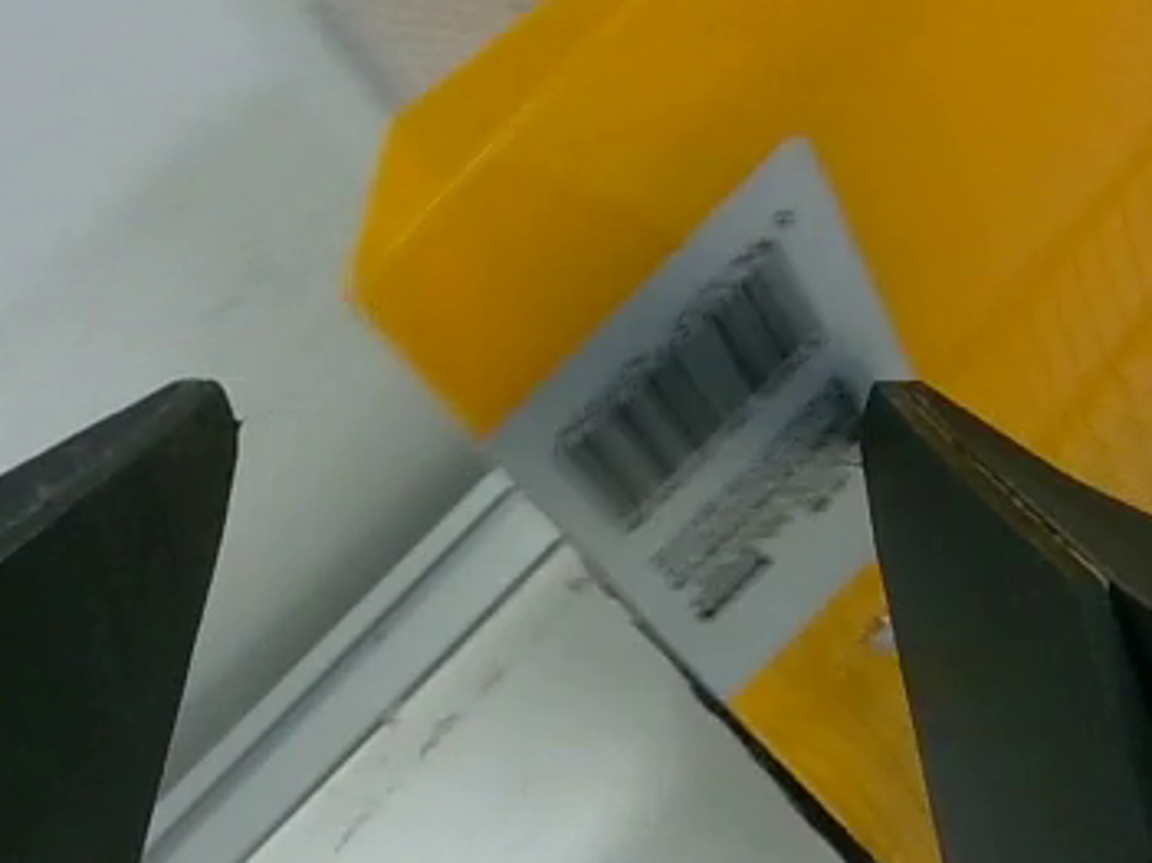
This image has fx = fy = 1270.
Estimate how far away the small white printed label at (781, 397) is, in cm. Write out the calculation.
True size ≈ 4.3 cm
Edges: (604, 575), (878, 301)
Size in pixels = √((878 − 604)² + (575 − 301)²) = 387 px
Depth = focal length × true size / size in pixels = 1270 × 4.3 / 387 = 14.1 cm
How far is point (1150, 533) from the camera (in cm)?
9.4
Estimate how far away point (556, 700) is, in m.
0.423
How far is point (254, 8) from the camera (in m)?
0.335
